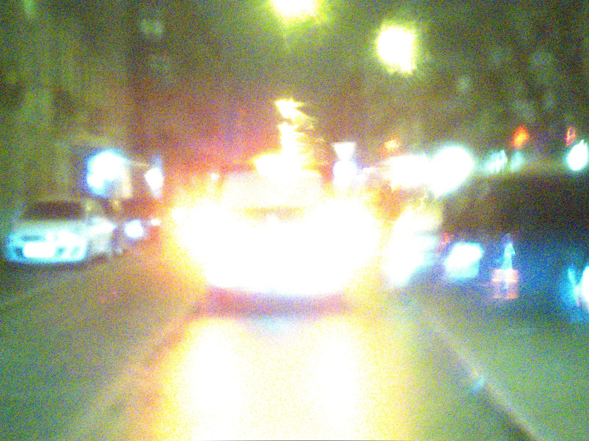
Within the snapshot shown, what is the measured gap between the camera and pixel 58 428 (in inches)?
318

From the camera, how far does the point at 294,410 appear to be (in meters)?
8.96

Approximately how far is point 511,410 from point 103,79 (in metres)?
46.2

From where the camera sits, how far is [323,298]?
15968 mm

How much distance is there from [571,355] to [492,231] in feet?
12.7

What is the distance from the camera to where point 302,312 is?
52.5 feet

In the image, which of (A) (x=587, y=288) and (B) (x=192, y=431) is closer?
(B) (x=192, y=431)

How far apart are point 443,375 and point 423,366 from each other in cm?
57

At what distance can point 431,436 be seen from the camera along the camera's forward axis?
7981 millimetres

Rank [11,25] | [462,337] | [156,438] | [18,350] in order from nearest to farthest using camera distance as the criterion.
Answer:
[156,438], [18,350], [462,337], [11,25]

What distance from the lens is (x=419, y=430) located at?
814 cm

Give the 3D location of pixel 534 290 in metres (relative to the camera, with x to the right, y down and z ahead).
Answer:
(2.75, 0.80, 14.46)

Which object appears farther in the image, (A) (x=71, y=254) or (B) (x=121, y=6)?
(B) (x=121, y=6)

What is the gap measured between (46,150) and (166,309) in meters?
25.0

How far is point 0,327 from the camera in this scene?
14302 mm

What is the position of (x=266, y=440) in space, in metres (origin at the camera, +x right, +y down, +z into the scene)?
(-0.17, 1.38, 7.96)

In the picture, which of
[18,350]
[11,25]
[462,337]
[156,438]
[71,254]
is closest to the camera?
[156,438]

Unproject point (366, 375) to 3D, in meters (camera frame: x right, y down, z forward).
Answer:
(0.61, 1.30, 10.66)

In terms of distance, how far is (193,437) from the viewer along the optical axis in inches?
315

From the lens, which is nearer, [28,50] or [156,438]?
[156,438]

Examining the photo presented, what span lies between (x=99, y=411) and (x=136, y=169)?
53.7 m

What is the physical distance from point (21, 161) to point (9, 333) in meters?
24.1

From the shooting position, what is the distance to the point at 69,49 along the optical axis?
45.0 m
